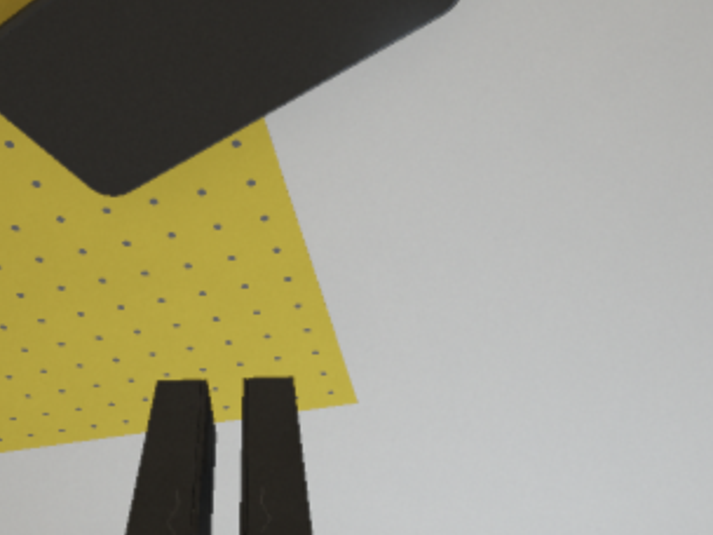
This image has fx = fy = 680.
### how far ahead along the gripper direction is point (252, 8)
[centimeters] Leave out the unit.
11.7

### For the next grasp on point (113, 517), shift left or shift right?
left

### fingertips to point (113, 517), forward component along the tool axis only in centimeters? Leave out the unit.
13.3

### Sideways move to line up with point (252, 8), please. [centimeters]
right 0.4

